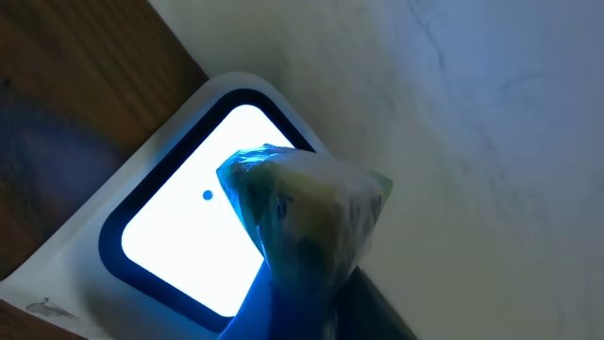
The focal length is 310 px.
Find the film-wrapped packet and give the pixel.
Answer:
[307,222]

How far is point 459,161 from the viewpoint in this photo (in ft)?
0.654

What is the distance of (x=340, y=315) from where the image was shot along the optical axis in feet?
0.201

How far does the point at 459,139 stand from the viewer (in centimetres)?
19.1

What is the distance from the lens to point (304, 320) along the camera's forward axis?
61 mm

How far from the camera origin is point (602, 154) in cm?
17.4

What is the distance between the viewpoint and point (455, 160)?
0.655ft
